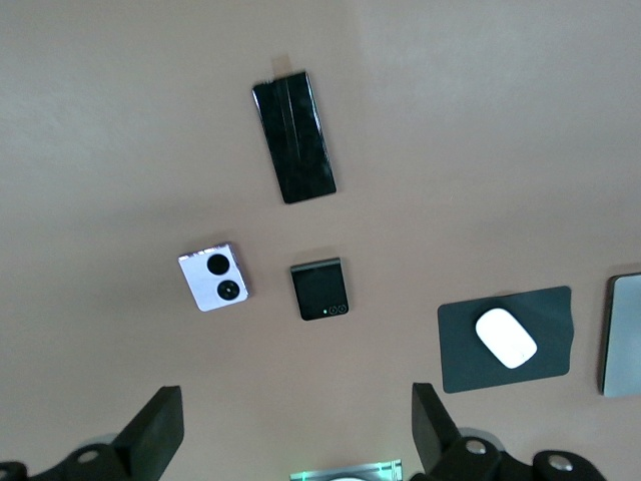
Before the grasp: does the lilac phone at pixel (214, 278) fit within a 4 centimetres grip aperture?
No
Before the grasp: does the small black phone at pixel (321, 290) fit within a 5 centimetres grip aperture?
No
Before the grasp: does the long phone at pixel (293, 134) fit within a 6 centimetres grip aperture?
No
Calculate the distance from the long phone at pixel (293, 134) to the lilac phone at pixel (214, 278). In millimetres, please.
Around 223 millimetres
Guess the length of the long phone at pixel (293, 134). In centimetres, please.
Around 15.5 centimetres
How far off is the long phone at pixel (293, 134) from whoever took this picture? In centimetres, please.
Around 49.4 centimetres
